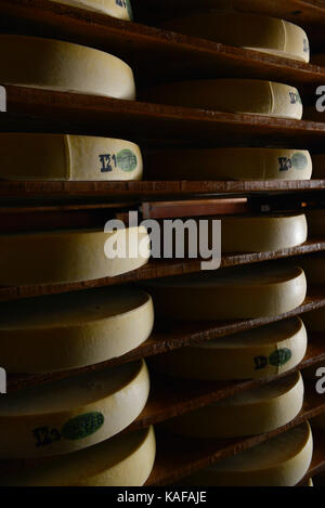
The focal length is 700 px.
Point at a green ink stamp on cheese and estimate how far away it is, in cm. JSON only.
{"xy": [82, 426], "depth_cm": 211.5}
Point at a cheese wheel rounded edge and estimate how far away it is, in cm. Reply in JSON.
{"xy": [239, 354], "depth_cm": 248.6}
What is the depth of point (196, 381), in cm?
252.5
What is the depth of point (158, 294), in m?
2.54
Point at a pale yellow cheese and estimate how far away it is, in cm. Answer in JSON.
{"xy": [229, 165], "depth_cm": 238.8}
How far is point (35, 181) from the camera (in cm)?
196.1
